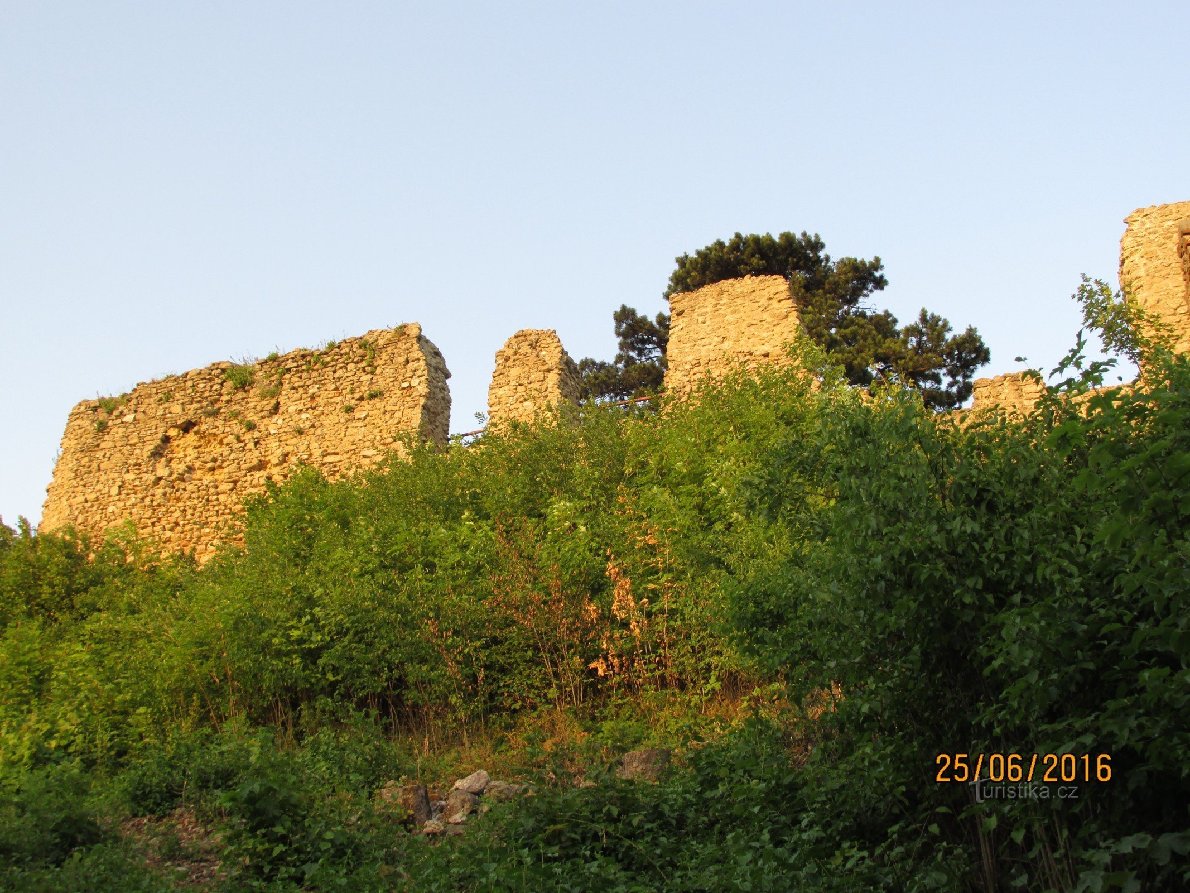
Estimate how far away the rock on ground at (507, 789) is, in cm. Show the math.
Edge pixels: (485, 786), (520, 794)
Physical size ≈ 23.5 cm
Apparent size = √((520 - 485)² + (794 - 786)²) = 36 px
Focal length ≈ 970 px
Depth = focal length · physical size / apparent size = 970 · 23.5 / 36 = 633.2 cm
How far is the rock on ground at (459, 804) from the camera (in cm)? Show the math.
Edge pixels: (443, 804), (480, 804)
Physical size ≈ 24.4 cm
Apparent size = 480 - 443 = 37 px
Depth = focal length · physical size / apparent size = 970 · 24.4 / 37 = 639.7 cm
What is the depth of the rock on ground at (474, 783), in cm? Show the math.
Edge pixels: (453, 789), (487, 772)
Physical size ≈ 26.3 cm
Apparent size = √((487 - 453)² + (789 - 772)²) = 38 px
Depth = focal length · physical size / apparent size = 970 · 26.3 / 38 = 671.3 cm
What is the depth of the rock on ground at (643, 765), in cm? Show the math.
Edge pixels: (619, 761), (667, 766)
Physical size ≈ 33.3 cm
Apparent size = √((667 - 619)² + (766 - 761)²) = 48 px
Depth = focal length · physical size / apparent size = 970 · 33.3 / 48 = 672.9 cm
